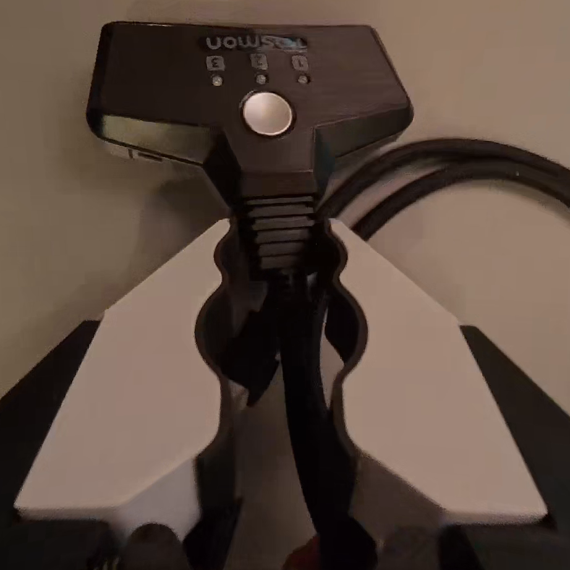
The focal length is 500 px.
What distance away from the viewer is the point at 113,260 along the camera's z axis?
0.159m

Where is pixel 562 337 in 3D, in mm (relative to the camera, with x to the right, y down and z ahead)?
(100, 18, 181)

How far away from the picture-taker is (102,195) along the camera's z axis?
16.1cm

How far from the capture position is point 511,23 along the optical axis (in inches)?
7.66

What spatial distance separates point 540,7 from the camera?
0.198 metres

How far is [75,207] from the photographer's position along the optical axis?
6.25 inches

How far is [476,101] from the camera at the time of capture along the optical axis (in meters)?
0.188

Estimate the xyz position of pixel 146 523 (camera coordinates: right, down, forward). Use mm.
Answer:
(-18, 31, 65)

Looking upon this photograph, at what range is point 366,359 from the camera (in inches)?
3.40

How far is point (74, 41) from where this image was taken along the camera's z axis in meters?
0.165

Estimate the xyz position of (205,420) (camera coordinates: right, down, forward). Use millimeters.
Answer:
(-12, 20, 75)

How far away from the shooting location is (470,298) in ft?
0.581
